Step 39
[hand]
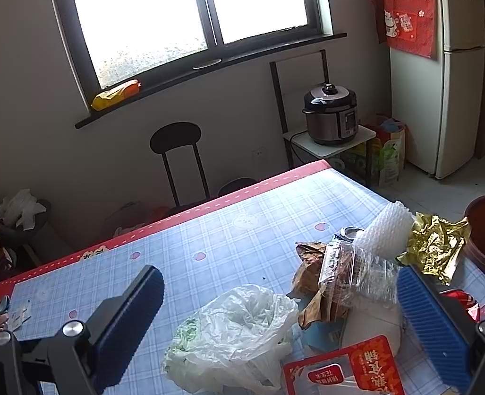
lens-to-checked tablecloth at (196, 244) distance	67 centimetres.
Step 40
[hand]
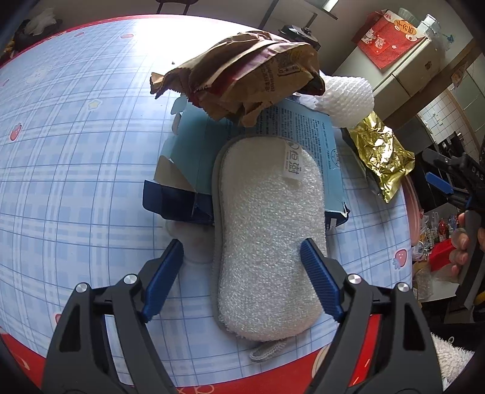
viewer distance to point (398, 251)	17 centimetres.
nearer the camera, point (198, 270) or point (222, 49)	Point (222, 49).
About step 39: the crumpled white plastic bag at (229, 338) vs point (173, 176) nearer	The crumpled white plastic bag at (229, 338).
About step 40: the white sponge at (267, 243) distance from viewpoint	11 centimetres.
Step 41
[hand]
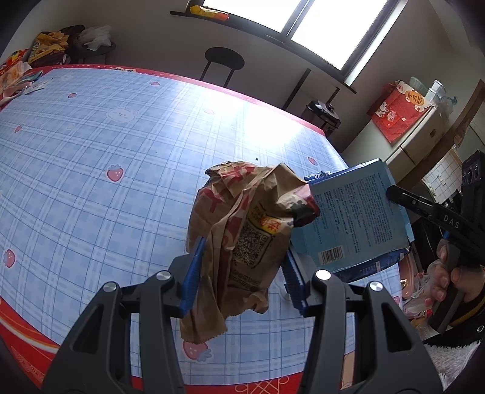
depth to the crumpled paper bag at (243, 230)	10 centimetres.
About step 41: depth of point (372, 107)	133 centimetres.
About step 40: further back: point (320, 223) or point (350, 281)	Point (320, 223).
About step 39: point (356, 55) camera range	161 centimetres.
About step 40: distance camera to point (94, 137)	12 centimetres.
